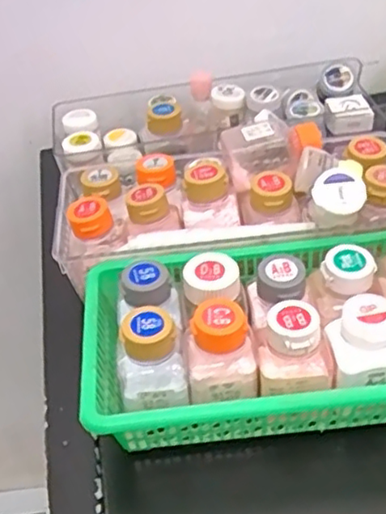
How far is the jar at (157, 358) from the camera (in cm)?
37.4
